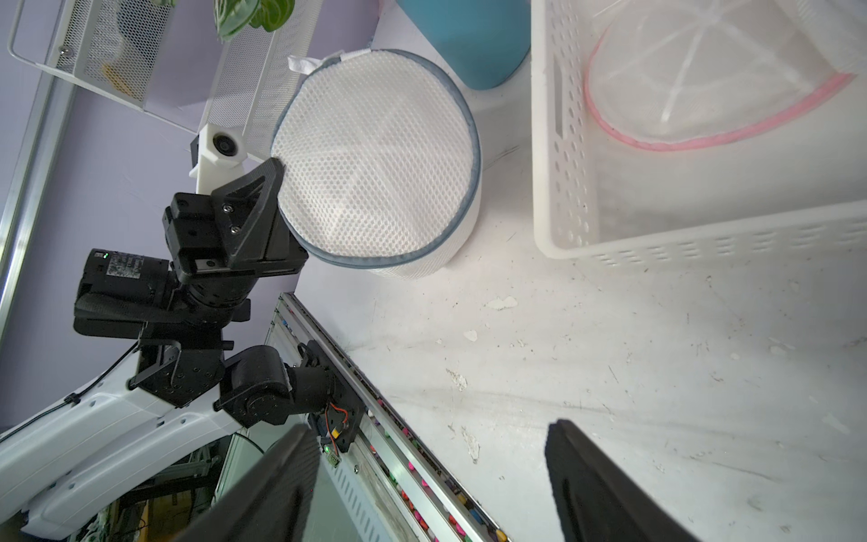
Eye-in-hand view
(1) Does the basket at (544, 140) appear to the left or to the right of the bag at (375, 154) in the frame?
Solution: right
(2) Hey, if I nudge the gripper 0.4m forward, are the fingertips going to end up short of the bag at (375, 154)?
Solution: No
